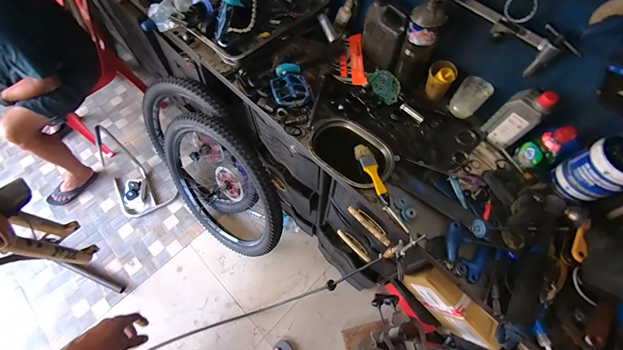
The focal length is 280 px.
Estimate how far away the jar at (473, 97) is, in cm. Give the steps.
Edges: (485, 80), (453, 115)
Physical size across the view ≈ 12.7 cm
Apparent size = sqrt((485 - 453)^2 + (115 - 80)^2) = 47 px
Depth = focal length * physical size / apparent size = 280 * 12.7 / 47 = 75.7 cm
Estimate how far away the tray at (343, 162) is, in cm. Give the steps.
Edges: (312, 126), (387, 179)
Physical size across the view ≈ 23.2 cm
Apparent size = sqrt((387 - 312)^2 + (179 - 126)^2) = 92 px
Depth = focal length * physical size / apparent size = 280 * 23.2 / 92 = 70.6 cm
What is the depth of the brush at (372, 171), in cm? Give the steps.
Edges: (356, 145), (390, 204)
Physical size across the view ≈ 16.1 cm
Apparent size = sqrt((390 - 356)^2 + (204 - 145)^2) = 68 px
Depth = focal length * physical size / apparent size = 280 * 16.1 / 68 = 66.3 cm
